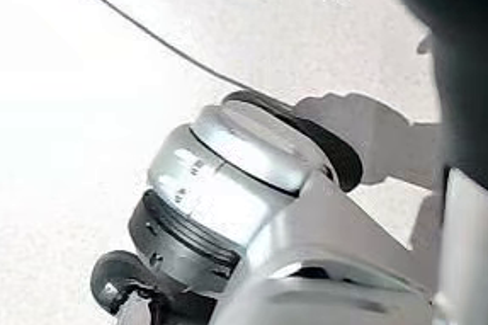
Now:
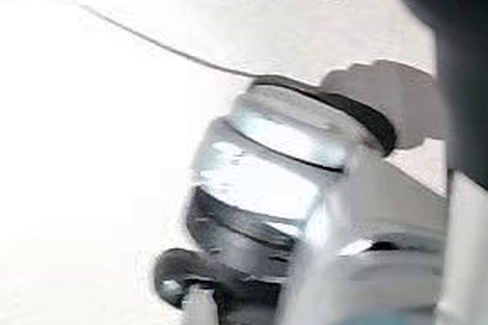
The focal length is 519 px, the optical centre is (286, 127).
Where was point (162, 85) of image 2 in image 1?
[139, 85]
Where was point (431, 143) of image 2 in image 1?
[391, 182]
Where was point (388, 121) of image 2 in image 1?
[354, 154]
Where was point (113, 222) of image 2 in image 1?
[65, 213]
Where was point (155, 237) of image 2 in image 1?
[106, 236]
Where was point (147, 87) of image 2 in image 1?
[123, 84]
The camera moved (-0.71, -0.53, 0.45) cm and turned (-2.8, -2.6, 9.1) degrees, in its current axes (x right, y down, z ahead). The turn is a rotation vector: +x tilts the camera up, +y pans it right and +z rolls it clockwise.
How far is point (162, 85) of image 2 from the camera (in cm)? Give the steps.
Same point in image 1: (139, 85)
Lens distortion: small
Corrected for the turn = (139, 85) rotated by (2.8, 2.6, -9.1) degrees = (157, 82)
Parallax in x = 157 − 162 = -5 px, too small to triangulate
Estimated depth ≈ 65.2 cm
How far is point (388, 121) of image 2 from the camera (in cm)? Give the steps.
Same point in image 1: (354, 154)
Lens distortion: small
Corrected for the turn = (354, 154) rotated by (2.8, 2.6, -9.1) degrees = (379, 116)
Parallax in x = 379 − 388 = -9 px, too small to triangulate
Estimated depth ≈ 67.1 cm
